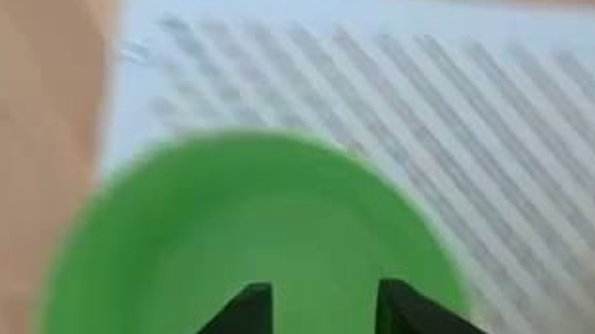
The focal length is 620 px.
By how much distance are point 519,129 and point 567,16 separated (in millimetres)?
43

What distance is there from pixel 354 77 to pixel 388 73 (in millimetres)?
12

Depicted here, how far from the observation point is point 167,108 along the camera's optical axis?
22.6 cm

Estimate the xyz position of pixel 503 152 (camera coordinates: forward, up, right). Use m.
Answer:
(0.220, 0.005, 0.071)

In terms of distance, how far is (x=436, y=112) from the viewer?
0.223 metres

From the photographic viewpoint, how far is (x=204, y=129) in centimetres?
22.4

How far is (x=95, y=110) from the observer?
38.7 centimetres

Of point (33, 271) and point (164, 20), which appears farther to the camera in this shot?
point (33, 271)

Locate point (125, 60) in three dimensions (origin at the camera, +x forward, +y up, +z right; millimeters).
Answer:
(229, 39, -64)

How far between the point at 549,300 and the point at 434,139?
0.219ft

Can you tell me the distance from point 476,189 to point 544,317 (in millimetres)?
49

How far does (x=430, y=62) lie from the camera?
225 mm

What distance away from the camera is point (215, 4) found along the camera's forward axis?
23.0cm

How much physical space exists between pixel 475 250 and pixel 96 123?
25.9 cm

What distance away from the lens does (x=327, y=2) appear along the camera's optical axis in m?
0.229

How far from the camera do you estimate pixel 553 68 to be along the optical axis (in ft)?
0.732

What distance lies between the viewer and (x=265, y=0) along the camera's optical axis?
9.04 inches

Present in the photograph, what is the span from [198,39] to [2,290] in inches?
9.58

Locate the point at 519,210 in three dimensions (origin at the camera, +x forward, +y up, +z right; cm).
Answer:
(21.7, -1.5, 7.5)
